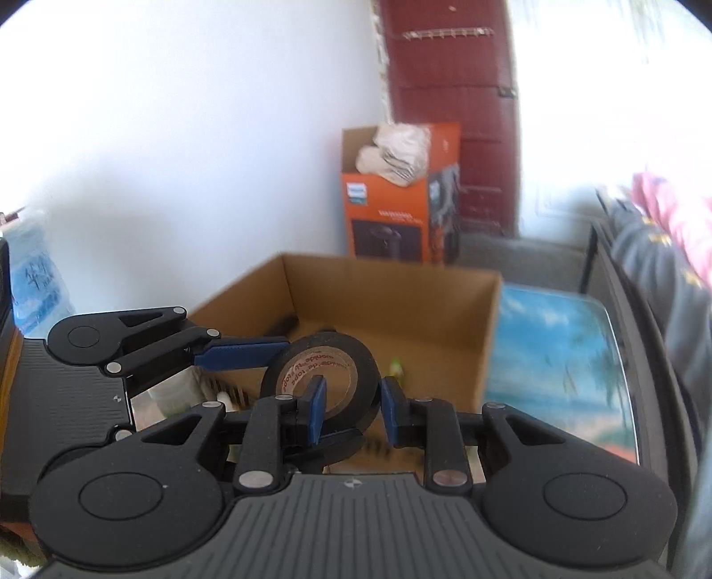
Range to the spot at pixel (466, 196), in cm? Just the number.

190.7

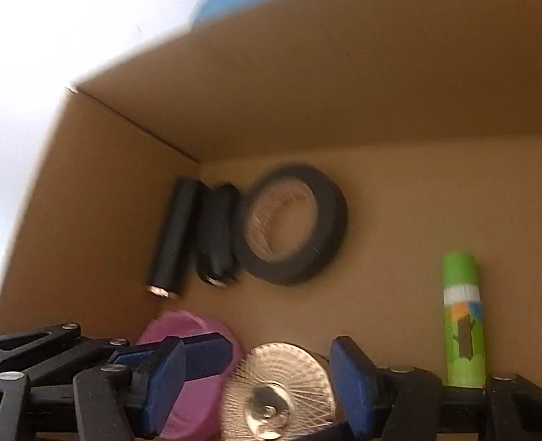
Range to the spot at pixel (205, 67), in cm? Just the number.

18.8

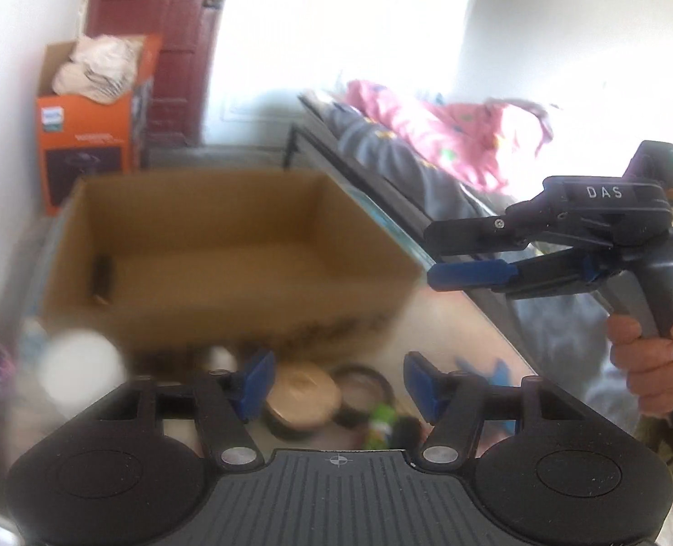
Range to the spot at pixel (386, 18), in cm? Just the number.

174.6

